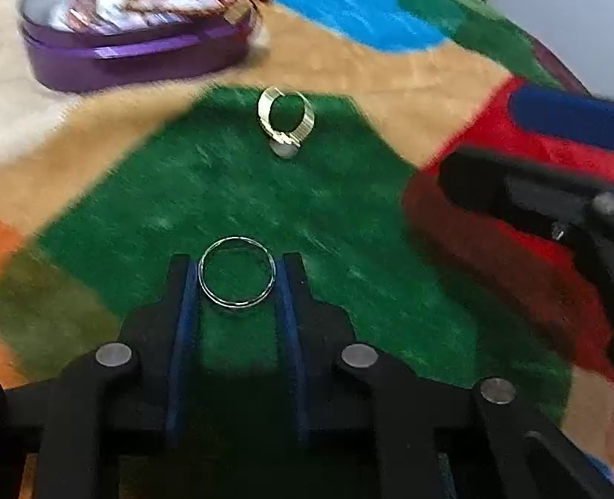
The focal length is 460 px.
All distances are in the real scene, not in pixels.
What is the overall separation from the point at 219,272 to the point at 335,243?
4.0 centimetres

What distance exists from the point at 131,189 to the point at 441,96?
13.9cm

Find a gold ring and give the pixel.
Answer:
[285, 120]

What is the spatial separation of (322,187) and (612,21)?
3.589 feet

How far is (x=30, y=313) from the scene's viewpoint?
0.112 metres

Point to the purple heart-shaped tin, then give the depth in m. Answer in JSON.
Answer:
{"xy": [133, 46], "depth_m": 0.151}

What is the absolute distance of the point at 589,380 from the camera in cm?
15.1

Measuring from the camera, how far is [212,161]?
0.157 metres

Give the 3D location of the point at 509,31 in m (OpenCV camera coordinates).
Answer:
(0.150, -0.144, 0.274)

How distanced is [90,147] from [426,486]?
145mm

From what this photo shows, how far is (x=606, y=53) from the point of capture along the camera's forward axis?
0.871 meters

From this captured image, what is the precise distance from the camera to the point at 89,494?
51 millimetres

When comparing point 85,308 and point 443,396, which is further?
point 85,308

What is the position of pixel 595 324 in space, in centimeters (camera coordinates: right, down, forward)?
(12.1, 3.7, 16.3)

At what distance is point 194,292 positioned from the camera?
107 mm

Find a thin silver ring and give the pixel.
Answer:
[237, 284]

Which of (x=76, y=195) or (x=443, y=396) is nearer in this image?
(x=443, y=396)

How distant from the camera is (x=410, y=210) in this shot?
0.545 ft

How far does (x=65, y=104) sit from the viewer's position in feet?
0.462

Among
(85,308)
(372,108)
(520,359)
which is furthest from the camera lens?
(372,108)
